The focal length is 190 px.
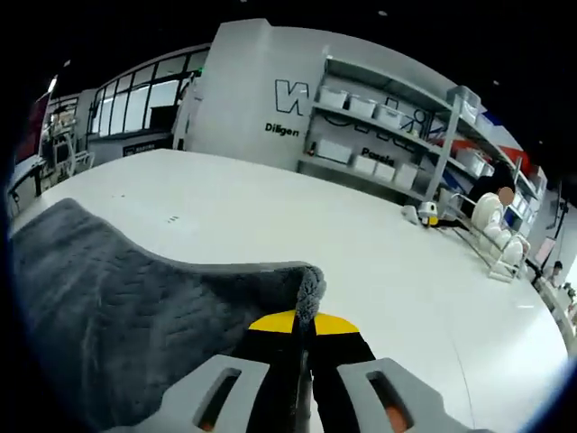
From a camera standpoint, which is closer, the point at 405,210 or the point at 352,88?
the point at 405,210

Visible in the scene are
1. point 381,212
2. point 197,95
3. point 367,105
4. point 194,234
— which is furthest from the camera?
point 197,95

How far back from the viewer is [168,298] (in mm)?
151

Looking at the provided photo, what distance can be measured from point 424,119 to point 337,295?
278.5cm

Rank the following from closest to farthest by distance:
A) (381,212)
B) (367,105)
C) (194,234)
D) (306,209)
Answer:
(194,234) < (306,209) < (381,212) < (367,105)

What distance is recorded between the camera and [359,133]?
214.1 centimetres

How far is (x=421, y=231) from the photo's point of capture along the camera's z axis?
55.4cm

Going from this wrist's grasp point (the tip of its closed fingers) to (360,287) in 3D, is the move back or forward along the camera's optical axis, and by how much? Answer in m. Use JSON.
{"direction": "forward", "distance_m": 0.131}

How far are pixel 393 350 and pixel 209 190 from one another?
49.0 centimetres

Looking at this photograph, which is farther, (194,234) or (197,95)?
(197,95)

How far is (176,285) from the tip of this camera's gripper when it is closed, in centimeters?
15.2

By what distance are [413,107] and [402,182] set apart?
1.114 meters

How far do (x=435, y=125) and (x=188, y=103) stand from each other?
3.285 metres

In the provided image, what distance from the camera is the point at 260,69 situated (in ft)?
6.019

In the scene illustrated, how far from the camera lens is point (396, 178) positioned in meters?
1.985

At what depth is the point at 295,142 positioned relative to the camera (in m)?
2.302

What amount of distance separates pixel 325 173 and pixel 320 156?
0.292 m

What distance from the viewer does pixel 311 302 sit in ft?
0.350

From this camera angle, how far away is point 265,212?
0.402m

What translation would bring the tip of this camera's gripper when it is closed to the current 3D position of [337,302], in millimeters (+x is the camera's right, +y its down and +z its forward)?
(36, 43, 97)

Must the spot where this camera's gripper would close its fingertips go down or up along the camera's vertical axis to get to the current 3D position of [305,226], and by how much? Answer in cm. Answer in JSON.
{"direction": "up", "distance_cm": 5.2}

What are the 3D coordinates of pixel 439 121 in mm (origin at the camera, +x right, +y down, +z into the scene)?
(1935, -1441, 1822)

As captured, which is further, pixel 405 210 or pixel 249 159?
pixel 249 159

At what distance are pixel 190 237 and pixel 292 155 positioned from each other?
2.301 metres

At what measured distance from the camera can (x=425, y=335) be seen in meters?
0.187

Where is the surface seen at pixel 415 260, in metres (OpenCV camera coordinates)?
(0.258, 0.079, 0.368)

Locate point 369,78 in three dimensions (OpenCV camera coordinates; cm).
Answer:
(78.0, -165.1, 158.1)
